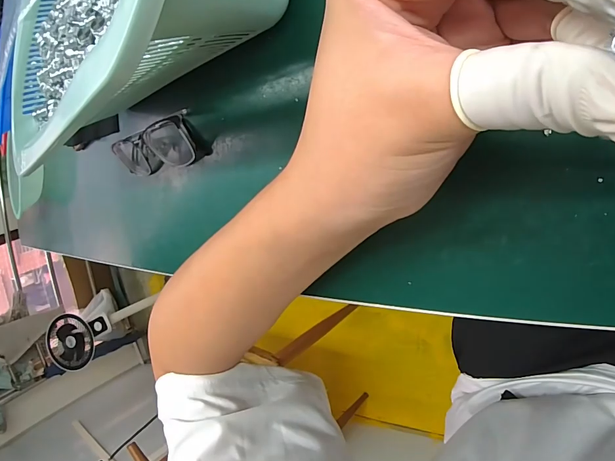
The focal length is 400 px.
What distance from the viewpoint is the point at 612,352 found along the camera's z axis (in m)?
0.319

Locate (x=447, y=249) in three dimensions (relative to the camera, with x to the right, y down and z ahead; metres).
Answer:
(0.066, 0.009, 0.182)

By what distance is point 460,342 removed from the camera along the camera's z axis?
1.520 feet

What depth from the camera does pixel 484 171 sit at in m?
0.164

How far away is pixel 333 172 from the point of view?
0.123 meters

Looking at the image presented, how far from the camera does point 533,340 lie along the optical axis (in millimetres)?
370

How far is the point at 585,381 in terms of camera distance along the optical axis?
0.330m

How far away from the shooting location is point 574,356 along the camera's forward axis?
0.346 metres

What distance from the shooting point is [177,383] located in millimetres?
280

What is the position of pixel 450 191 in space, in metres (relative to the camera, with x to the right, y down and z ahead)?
(0.065, -0.018, 0.176)

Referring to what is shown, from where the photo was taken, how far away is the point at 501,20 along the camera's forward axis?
102 mm

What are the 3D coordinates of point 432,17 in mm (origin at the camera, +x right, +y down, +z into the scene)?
(32, -64, 103)
